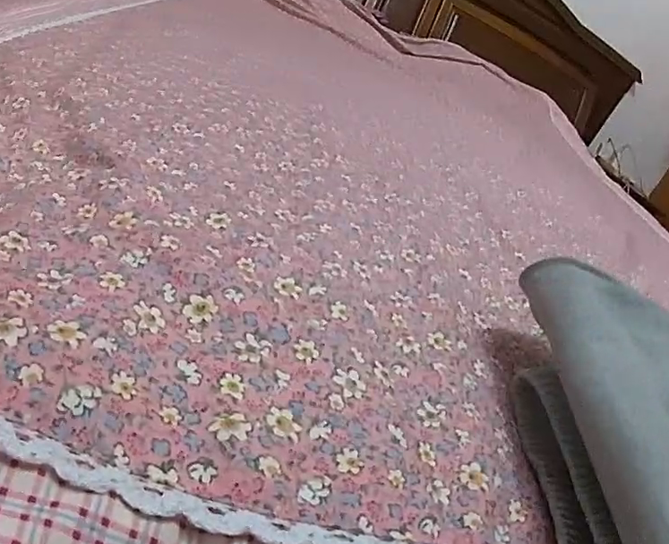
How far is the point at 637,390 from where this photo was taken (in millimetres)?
197

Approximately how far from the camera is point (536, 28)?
193.5 cm

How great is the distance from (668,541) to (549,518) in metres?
0.058

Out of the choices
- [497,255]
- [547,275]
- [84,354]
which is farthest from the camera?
[497,255]

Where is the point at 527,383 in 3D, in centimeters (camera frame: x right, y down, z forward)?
(9.2, 5.0, 24.9)

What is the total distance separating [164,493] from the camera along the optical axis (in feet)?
0.440

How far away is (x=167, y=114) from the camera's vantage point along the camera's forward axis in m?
0.366

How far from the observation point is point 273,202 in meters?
0.308

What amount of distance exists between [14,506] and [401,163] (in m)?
0.427

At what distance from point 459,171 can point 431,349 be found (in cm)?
34.9

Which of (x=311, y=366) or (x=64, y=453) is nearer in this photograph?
(x=64, y=453)

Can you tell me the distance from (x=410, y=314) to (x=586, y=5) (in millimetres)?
2263

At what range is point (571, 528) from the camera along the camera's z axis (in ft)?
0.593

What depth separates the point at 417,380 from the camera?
0.751 ft

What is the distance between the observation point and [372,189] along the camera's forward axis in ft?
1.289

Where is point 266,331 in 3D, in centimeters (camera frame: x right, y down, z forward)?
(-2.6, 2.2, 21.2)

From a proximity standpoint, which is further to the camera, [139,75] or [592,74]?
[592,74]

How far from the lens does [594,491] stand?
0.594ft

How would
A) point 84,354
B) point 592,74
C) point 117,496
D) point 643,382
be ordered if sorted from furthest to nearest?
1. point 592,74
2. point 643,382
3. point 84,354
4. point 117,496

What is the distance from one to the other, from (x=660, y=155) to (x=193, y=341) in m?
2.711

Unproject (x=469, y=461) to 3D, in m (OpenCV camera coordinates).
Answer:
(0.053, 0.072, 0.200)

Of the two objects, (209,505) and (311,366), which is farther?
(311,366)

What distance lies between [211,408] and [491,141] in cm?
78.6
